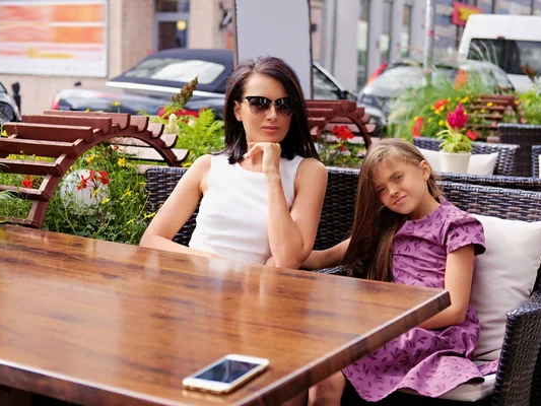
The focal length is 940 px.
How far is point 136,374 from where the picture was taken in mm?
1510

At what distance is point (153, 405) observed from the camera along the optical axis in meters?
1.41

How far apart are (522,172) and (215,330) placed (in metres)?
4.81

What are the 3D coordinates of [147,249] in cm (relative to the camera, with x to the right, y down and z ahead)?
(-33, 12, 251)

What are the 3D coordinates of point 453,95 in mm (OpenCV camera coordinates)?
(1639, -961, 8396)

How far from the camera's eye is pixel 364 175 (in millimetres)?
2849

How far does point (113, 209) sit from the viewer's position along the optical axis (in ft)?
11.9

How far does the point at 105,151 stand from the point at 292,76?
46.4 inches

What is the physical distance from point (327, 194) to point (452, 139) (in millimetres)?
1188

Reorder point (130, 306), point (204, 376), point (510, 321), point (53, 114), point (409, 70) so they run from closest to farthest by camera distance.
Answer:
point (204, 376), point (130, 306), point (510, 321), point (53, 114), point (409, 70)

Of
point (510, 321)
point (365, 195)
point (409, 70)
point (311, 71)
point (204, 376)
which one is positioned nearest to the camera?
point (204, 376)

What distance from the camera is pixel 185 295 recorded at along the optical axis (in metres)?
2.00

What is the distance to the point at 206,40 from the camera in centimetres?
2014

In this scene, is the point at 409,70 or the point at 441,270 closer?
the point at 441,270

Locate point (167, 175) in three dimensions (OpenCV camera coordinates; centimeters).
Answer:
(-38, -10, 346)

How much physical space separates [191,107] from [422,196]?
596cm

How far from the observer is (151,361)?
5.15 ft

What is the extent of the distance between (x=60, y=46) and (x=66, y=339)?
2161 cm

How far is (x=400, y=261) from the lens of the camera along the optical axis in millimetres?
2853

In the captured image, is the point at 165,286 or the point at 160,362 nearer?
the point at 160,362

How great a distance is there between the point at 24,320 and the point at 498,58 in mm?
14443

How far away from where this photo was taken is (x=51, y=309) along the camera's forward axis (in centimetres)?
189

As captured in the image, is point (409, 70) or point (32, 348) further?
point (409, 70)
